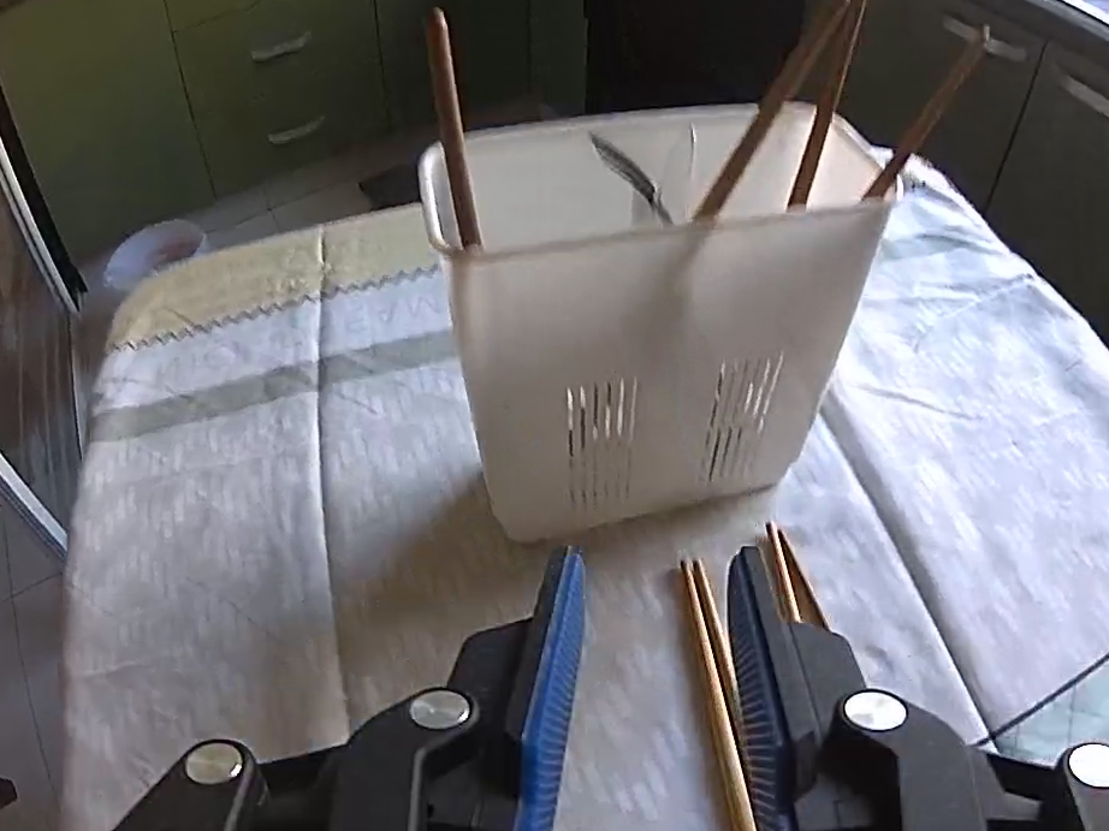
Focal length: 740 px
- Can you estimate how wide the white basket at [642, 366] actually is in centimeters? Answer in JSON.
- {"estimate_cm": 13.3}
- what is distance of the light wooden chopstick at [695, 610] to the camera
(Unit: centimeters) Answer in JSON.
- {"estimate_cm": 28.7}
